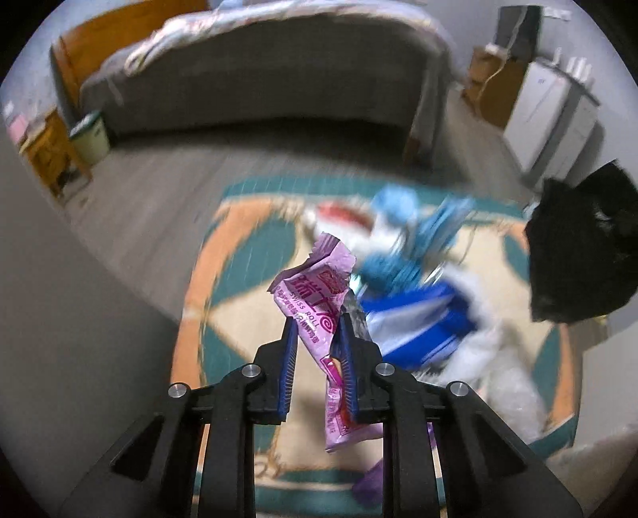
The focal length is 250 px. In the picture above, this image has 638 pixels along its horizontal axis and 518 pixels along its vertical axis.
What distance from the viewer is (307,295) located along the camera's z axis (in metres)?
0.12

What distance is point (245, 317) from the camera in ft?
0.80

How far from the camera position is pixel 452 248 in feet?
0.97

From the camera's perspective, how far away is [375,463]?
0.17 meters

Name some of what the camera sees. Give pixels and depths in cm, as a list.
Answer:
- patterned rug [239, 319]: 24.2 cm
- pink snack wrapper [315, 295]: 12.2 cm

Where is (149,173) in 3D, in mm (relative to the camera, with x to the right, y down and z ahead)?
(-672, -357, 753)

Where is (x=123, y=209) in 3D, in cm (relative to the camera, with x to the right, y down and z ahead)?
(-70.4, -19.4, 65.5)

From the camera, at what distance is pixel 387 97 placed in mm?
566

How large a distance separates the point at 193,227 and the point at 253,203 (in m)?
0.38

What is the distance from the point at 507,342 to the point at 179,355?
0.38 meters

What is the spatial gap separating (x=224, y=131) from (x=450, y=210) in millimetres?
977

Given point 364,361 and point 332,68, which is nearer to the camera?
point 364,361

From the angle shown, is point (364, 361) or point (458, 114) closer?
point (364, 361)

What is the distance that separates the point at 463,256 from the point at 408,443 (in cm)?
30.3

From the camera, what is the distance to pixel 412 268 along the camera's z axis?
23.4cm

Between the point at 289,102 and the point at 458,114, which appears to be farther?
the point at 458,114

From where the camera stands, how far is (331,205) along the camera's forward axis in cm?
30.1

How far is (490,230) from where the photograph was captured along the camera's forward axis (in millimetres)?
307
